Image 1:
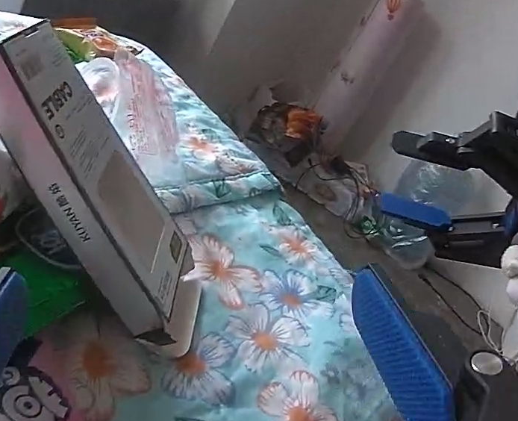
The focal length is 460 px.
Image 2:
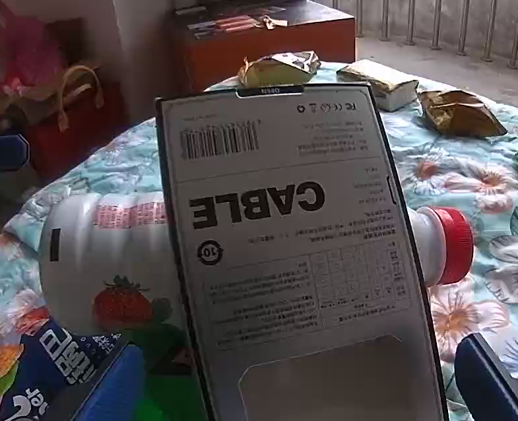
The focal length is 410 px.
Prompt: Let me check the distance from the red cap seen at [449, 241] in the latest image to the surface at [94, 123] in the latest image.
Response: 131.8 centimetres.

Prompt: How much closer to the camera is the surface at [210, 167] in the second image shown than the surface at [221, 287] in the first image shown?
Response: 22.8 centimetres.

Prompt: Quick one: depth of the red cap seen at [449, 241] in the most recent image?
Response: 18.1 centimetres.

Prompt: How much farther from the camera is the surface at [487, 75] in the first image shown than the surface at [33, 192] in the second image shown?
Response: 31.5 centimetres.

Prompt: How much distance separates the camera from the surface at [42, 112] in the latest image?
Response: 113.7 centimetres.

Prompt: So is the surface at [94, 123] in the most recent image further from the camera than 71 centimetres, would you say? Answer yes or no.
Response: Yes.

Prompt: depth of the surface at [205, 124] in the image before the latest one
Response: 52.9 centimetres.

